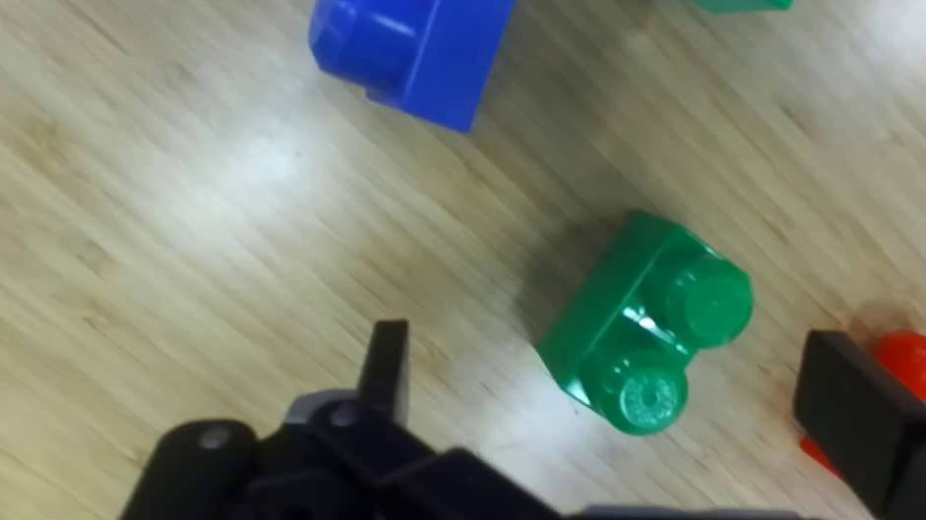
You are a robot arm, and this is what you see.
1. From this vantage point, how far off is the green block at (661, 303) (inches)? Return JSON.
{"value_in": 8.3}
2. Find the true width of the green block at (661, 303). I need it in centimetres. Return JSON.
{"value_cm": 6.0}
